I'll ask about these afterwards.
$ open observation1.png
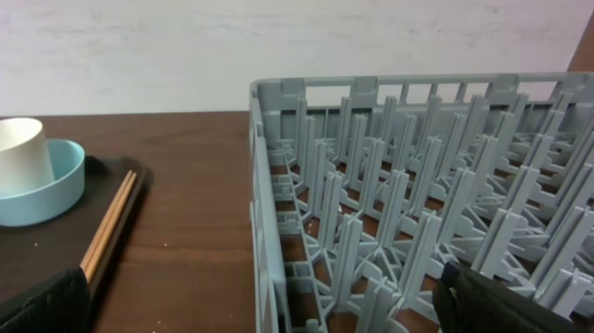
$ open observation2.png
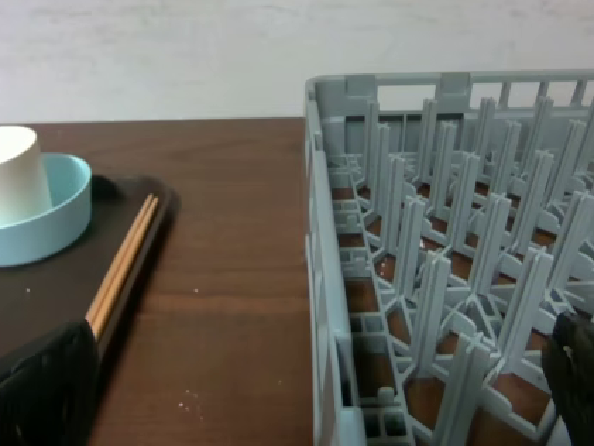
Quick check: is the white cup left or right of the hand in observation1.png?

left

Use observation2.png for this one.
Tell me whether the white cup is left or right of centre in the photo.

left

